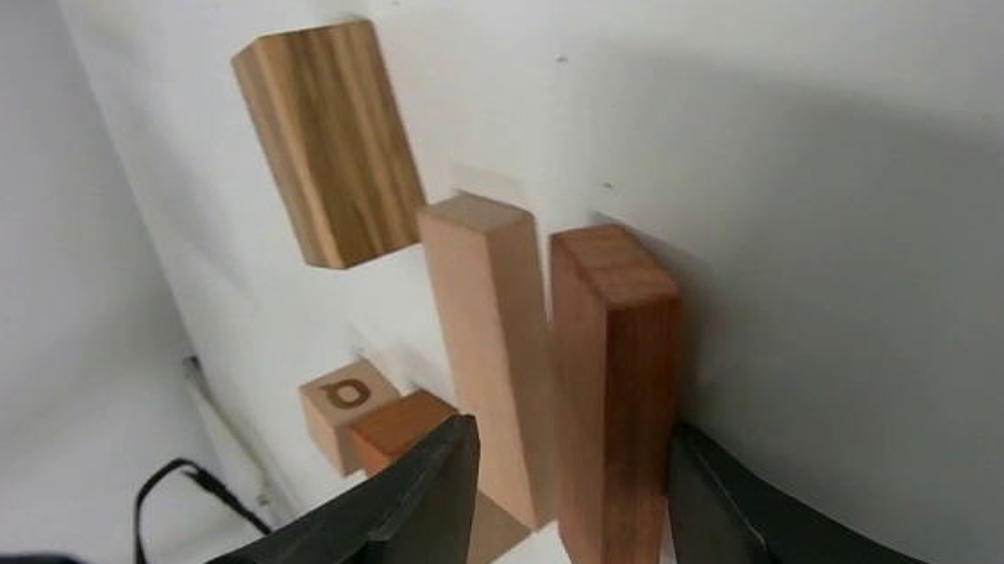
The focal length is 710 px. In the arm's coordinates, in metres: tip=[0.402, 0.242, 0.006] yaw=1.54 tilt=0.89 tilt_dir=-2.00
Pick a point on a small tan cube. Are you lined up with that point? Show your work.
Small tan cube: at (340, 397)
Where the gripper would land if lowered straight down: (568, 435)
Gap right in the image ≈ -0.138 m
Gap up in the image ≈ -0.067 m (measured in the arm's xy plane; from this camera angle, the point appears above the landing spot)
Image right, in the arm's axes = (cos(yaw), sin(yaw)) = (cos(1.54), sin(1.54)) = (0.031, 1.000)
Image up, in the arm's axes = (-sin(yaw), cos(yaw)) = (-1.000, 0.031)
Move = gap right · image right + gap up · image up = -0.138 · (0.031, 1.000) + (-0.067) · (-1.000, 0.031) = (0.063, -0.140) m
New position = tip + move = (0.402, 0.242) + (0.063, -0.140) = (0.465, 0.102) m
Length of the move = √(0.063² + (-0.140)²) = 0.154 m
Lined up (within 0.02 m)? 0.154 ≥ 0.02, so no
